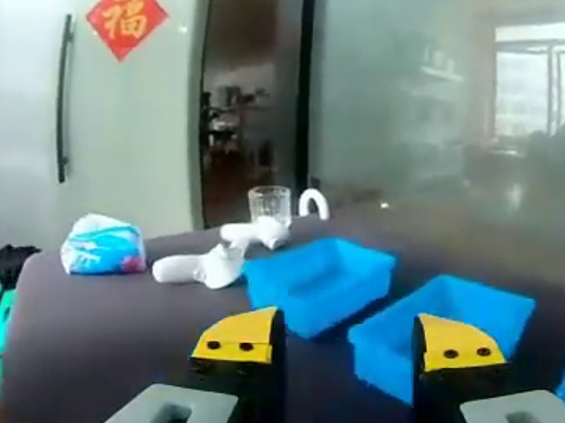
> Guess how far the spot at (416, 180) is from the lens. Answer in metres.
~0.614 metres.
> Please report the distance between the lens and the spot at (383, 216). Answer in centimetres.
~70.8 centimetres.
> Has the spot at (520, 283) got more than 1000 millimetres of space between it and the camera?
No.
